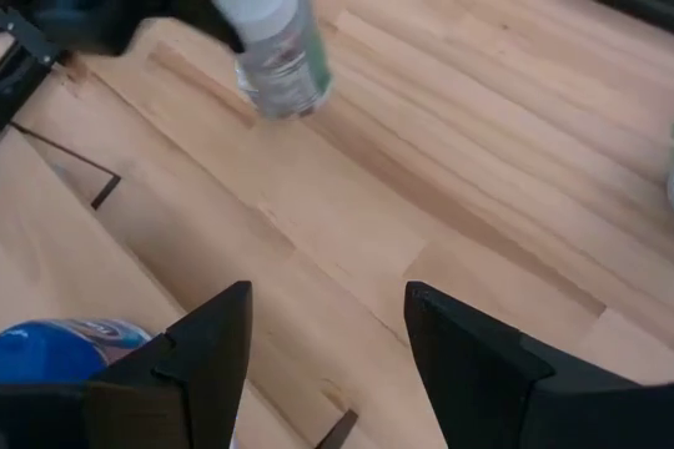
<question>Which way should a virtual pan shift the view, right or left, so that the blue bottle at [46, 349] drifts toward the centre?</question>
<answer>left</answer>
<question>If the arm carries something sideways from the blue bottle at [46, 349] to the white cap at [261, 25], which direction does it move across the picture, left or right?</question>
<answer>right</answer>
